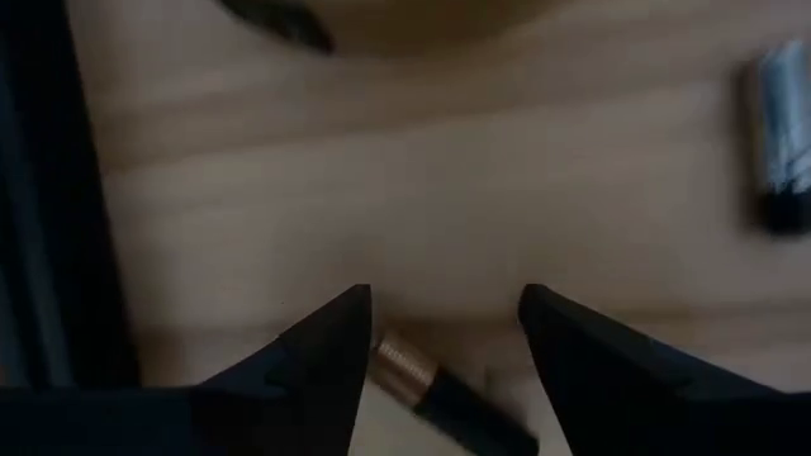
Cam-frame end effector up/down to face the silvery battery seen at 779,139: Up
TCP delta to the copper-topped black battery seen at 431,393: 4mm to the left, 19mm down and 12mm back
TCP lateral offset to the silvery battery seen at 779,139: 80mm to the right
